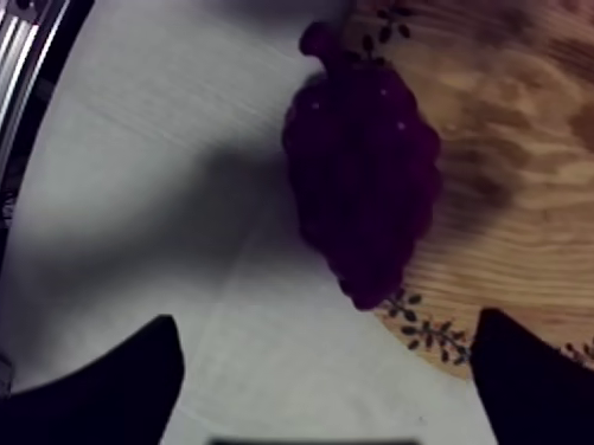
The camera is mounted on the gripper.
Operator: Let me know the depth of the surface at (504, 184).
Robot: 22.7 cm
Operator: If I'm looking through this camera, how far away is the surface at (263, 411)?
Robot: 27.1 cm
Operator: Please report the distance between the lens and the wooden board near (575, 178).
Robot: 22.5 cm
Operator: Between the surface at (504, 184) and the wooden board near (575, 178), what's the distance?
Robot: 4.7 cm
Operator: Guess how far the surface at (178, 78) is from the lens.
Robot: 21.6 cm
